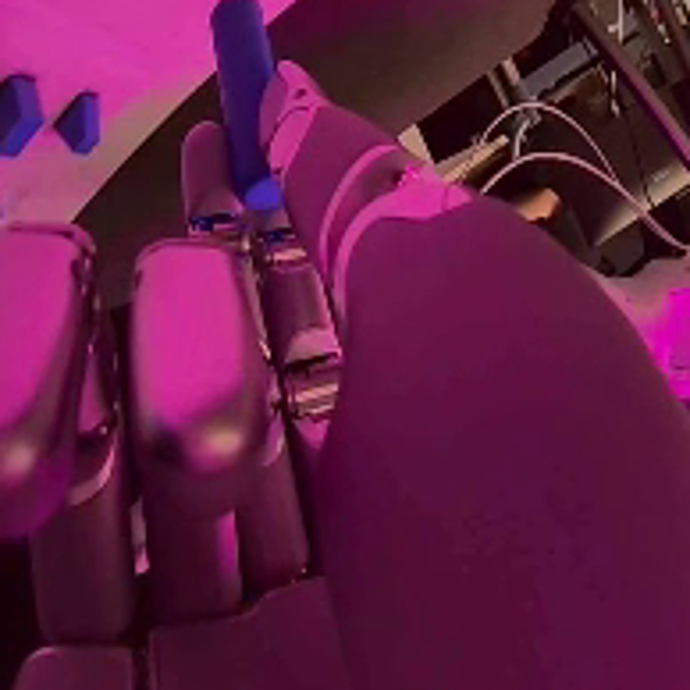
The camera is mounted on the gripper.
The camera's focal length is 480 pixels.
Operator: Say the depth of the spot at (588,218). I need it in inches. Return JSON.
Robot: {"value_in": 56.6}
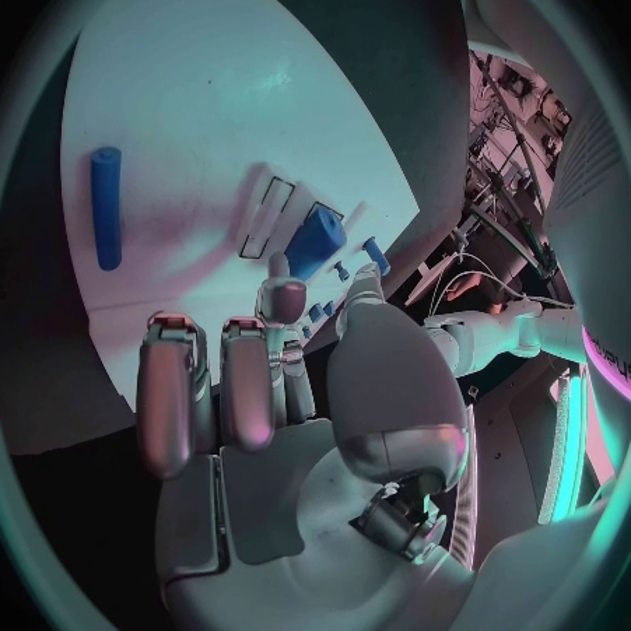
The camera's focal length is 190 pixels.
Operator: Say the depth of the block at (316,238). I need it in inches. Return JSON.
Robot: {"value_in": 5.1}
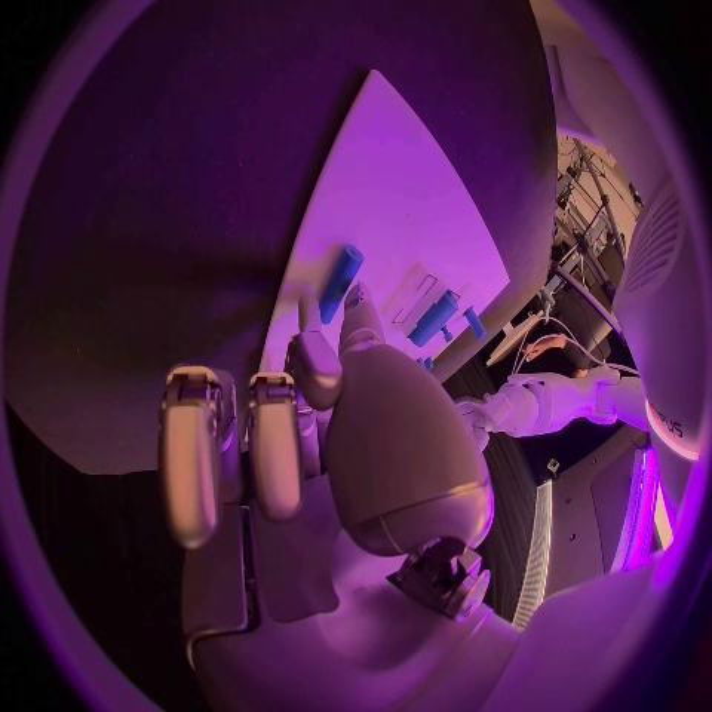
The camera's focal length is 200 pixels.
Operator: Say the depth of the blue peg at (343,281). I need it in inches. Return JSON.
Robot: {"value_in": 5.0}
